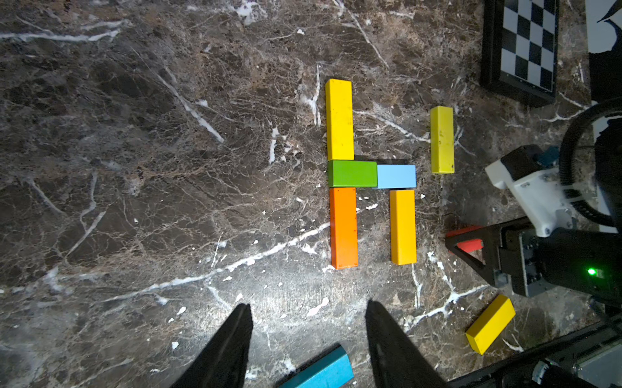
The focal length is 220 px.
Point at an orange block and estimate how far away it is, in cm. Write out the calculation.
Position in the image: (344, 244)
Opposite edges: (330, 228), (356, 227)
Size in the image = √((356 − 330)² + (228 − 227)²) = 26 px
True size ≈ 3.2 cm
Depth = focal length × true size ÷ size in the image = 220 × 3.2 ÷ 26 = 27.1 cm
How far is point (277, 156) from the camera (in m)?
0.250
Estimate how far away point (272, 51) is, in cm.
25.2
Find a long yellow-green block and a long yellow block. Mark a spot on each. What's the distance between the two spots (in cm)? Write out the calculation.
Long yellow-green block: pixel (441, 113), depth ≈ 31.1 cm
Long yellow block: pixel (487, 328), depth ≈ 32.4 cm
Difference across the image ≈ 30.4 cm
Depth difference = 32.4 − 31.1 = 1.3 cm
Distance = √(difference across the image² + depth difference²) = √(30.4² + 1.3²) = 30.4 cm
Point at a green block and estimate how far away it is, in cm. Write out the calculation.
Position in the image: (348, 173)
Opposite edges: (352, 160), (352, 186)
Size in the image = 186 − 160 = 26 px
True size ≈ 3.0 cm
Depth = focal length × true size ÷ size in the image = 220 × 3.0 ÷ 26 = 25.4 cm
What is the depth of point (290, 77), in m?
0.257
